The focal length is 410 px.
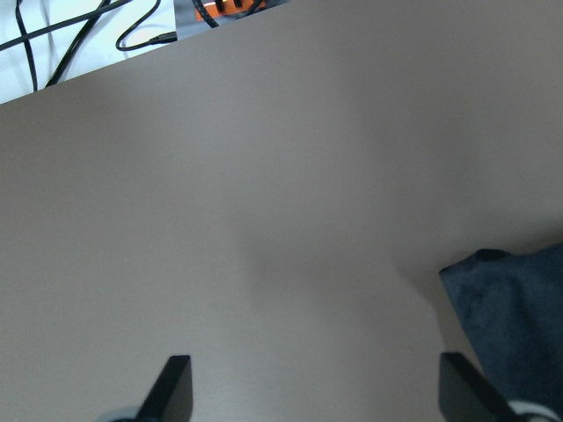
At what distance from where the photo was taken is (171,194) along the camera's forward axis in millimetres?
273

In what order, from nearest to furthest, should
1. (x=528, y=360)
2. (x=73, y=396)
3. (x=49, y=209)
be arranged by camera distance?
(x=528, y=360)
(x=73, y=396)
(x=49, y=209)

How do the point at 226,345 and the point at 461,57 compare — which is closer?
the point at 226,345

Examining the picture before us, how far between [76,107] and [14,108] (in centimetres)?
4.7

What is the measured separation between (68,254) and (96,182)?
0.051 meters

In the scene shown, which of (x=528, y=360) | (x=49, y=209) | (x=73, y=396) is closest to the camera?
(x=528, y=360)

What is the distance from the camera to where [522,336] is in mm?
218

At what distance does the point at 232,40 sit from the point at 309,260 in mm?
169

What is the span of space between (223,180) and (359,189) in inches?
3.54

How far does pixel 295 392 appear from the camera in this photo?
0.233m

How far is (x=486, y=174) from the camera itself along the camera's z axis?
25.8 centimetres

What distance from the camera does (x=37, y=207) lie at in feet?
0.917

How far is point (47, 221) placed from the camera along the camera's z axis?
0.276m

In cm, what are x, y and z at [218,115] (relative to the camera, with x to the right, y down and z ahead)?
(-4.4, -6.8, 28.5)

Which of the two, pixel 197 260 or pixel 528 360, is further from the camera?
pixel 197 260

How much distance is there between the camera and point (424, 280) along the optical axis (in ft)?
0.801

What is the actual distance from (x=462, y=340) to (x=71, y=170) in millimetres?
274

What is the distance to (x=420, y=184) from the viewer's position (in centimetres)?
26.1

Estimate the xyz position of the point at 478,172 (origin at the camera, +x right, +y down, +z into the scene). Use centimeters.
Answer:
(12.4, -2.6, 25.9)

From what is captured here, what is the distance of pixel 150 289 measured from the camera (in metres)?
0.257

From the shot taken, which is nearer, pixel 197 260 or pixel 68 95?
pixel 197 260

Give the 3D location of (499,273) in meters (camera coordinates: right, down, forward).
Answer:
(0.119, 0.033, 0.223)
